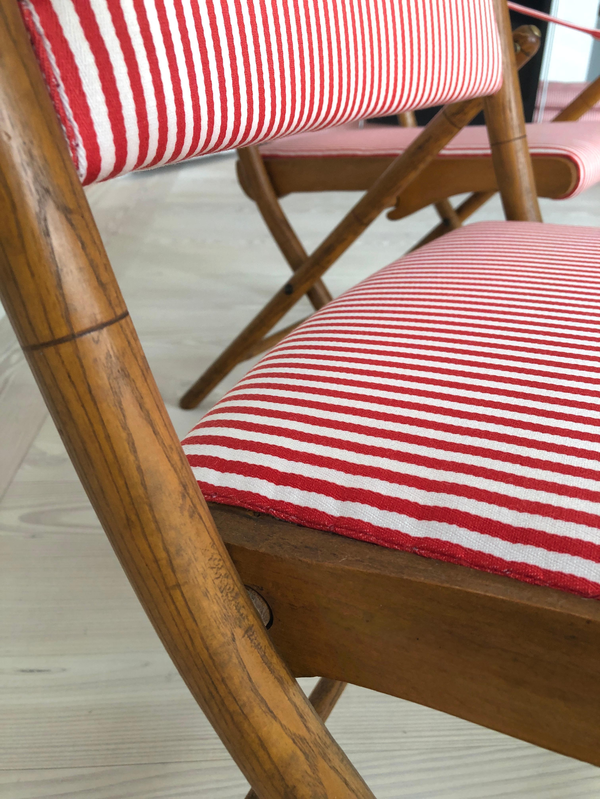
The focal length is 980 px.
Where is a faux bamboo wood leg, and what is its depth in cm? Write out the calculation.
Location: (340, 240)
Edges: (184, 406), (474, 99)
Span in pixels = √((474 - 184)² + (406 - 99)²) = 422 px
Actual span ≈ 48.0 cm
Depth = focal length · actual span / span in pixels = 980 · 48.0 / 422 = 111.5 cm
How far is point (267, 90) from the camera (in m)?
0.662
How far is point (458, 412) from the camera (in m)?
0.634
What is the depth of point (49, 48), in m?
0.571
